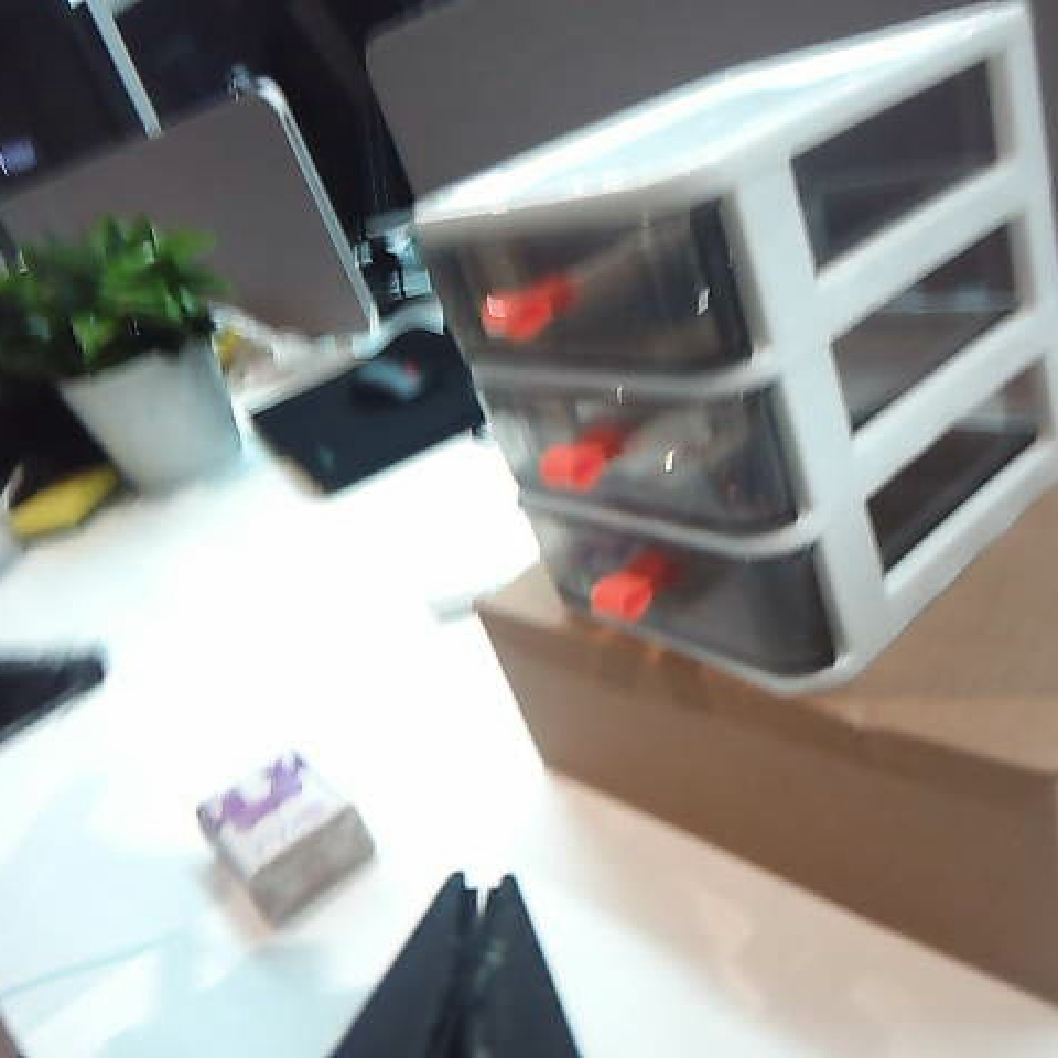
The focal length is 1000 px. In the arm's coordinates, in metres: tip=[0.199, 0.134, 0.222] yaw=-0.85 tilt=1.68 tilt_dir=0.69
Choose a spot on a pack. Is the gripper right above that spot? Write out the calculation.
Pack: at (285, 832)
Going straight down, the gripper lands: below the picture
Offset right in the picture ≈ -0.173 m
Offset up in the picture ≈ 0.250 m
Picture right, in the arm's axes = (cos(yaw), sin(yaw)) = (cos(-0.85), sin(-0.85)) = (0.660, -0.751)
Picture up, in the arm's axes = (-sin(yaw), cos(yaw)) = (0.751, 0.660)
Move = offset right * picture right + offset up * picture up = -0.173 * (0.660, -0.751) + 0.250 * (0.751, 0.660) = (0.074, 0.295) m
Target = tip + move = (0.199, 0.134) + (0.074, 0.295) = (0.273, 0.429) m
Distance to move = sqrt(0.074^2 + 0.295^2) = 0.304 m
Lined up (within 0.02 m)? 0.304 >= 0.02, so no
